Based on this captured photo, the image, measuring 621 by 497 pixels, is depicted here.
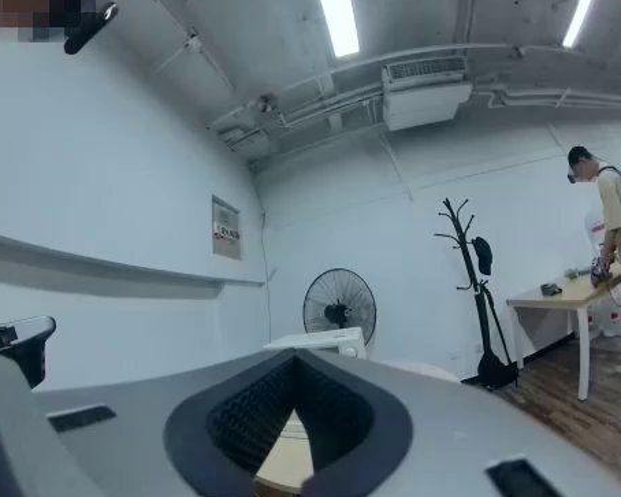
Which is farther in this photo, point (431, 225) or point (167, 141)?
point (431, 225)

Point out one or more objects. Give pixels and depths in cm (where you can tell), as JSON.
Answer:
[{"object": "coat stand", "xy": [469, 267], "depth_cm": 142.7}, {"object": "fan", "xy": [339, 306], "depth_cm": 180.1}, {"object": "oven", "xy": [328, 341], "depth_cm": 80.5}, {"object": "desk", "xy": [556, 300]}]

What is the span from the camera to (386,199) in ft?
7.402

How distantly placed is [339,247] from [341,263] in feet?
0.608

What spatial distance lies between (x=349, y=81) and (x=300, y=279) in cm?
228.0

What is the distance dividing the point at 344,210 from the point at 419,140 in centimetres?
131.8

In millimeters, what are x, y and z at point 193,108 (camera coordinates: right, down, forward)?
(-1169, -1430, 1661)

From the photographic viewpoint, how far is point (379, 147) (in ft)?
7.801

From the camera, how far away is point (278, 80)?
170.3 centimetres

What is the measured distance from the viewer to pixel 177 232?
1.263 metres

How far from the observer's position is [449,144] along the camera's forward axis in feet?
7.019

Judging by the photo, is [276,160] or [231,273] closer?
[231,273]

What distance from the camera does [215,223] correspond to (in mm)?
1783

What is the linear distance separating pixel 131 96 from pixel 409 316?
10.059 ft

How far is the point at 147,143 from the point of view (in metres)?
1.090

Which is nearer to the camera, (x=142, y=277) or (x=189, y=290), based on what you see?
(x=142, y=277)

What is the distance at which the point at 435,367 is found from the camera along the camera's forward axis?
890mm

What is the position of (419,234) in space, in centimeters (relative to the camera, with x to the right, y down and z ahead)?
(116.4, -14.2, 209.0)
